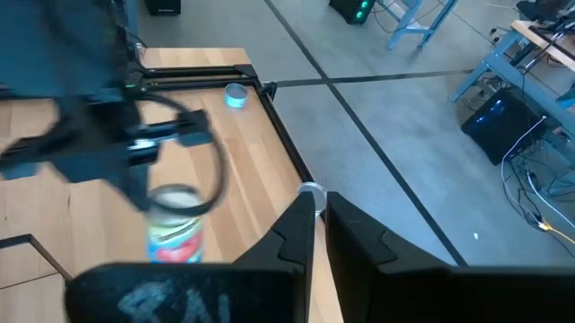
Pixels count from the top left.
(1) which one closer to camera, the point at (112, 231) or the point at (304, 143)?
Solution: point at (112, 231)
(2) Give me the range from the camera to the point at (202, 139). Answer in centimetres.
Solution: 29
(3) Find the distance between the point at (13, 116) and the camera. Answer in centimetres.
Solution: 62
